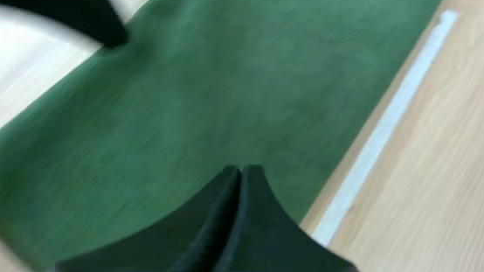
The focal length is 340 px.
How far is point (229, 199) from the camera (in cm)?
9.0
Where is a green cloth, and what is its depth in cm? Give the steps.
Location: (270, 45)
Edges: (139, 10), (315, 197)
Apparent span = sqrt((315 - 139)^2 + (197 - 10)^2) = 257 px
Physical span ≈ 19.1 cm
Depth = focal length * physical span / apparent span = 340 * 19.1 / 257 = 25.3 cm
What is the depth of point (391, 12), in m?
0.272
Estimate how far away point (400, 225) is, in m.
0.226
